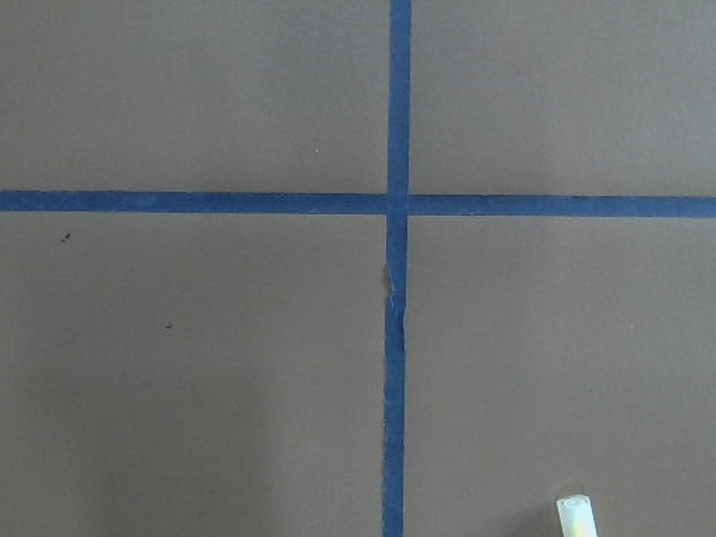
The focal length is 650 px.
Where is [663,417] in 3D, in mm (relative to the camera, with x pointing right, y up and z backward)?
(150, -73, -318)

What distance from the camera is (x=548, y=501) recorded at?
316 mm

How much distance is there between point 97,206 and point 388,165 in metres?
0.141

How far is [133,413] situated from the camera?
0.314 m

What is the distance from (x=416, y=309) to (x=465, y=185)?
6.5cm

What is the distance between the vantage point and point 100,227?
12.39 inches

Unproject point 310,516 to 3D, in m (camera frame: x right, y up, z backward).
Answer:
(-0.023, -0.121, -0.314)

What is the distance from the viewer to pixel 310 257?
31.6cm

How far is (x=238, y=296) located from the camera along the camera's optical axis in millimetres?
315

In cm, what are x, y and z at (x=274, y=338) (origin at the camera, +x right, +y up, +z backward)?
(-4.1, -3.4, -31.5)

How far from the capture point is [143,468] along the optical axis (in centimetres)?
31.3

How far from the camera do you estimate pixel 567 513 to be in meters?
0.307

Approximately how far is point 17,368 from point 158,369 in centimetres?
6.8

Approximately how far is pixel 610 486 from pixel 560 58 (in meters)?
0.210

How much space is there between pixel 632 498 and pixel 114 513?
25.3 centimetres

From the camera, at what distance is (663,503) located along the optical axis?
317 mm

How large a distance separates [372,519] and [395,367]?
0.075 m

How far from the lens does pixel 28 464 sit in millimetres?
312
